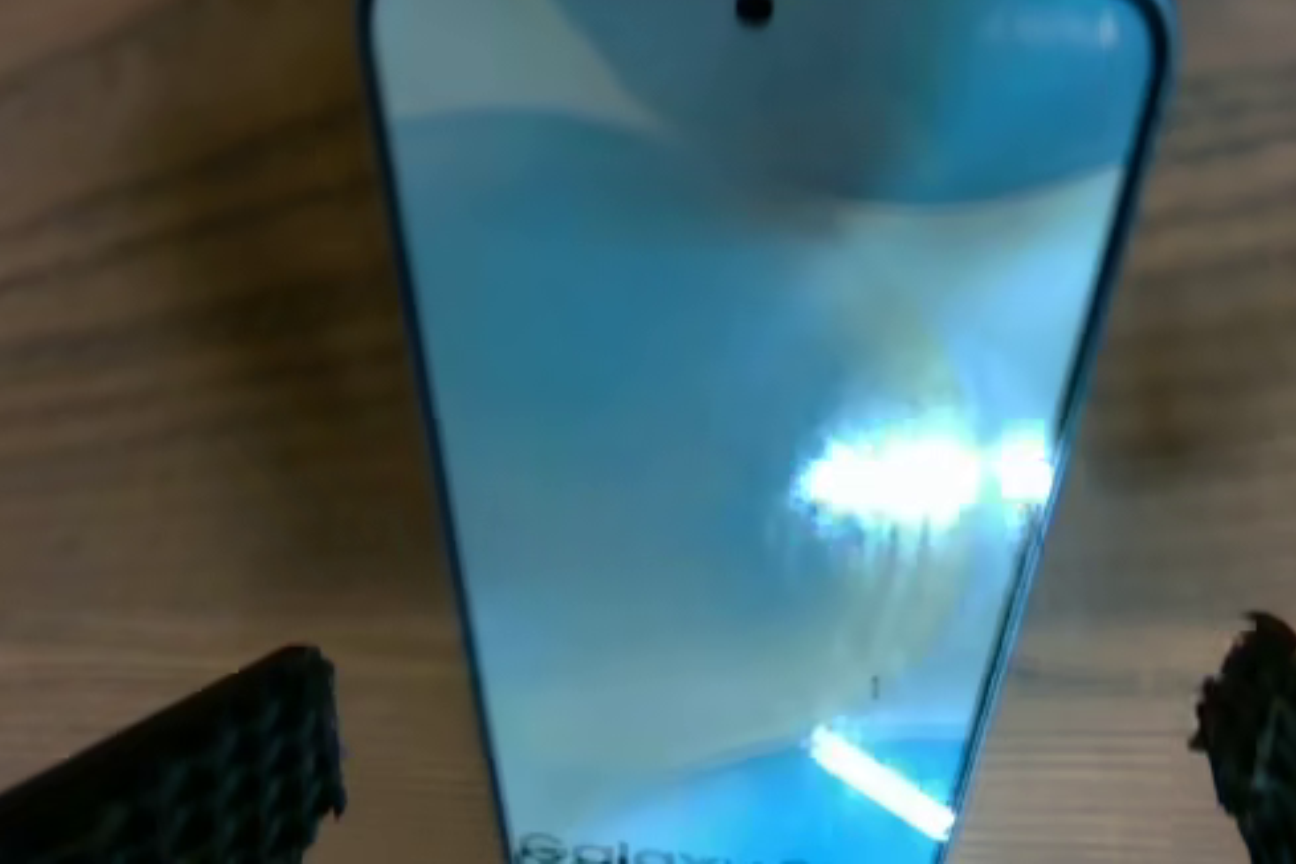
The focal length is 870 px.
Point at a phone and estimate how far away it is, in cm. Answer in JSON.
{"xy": [761, 165], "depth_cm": 8.5}
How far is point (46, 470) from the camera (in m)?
0.120
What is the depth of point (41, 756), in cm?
15.7
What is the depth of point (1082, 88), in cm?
8.0
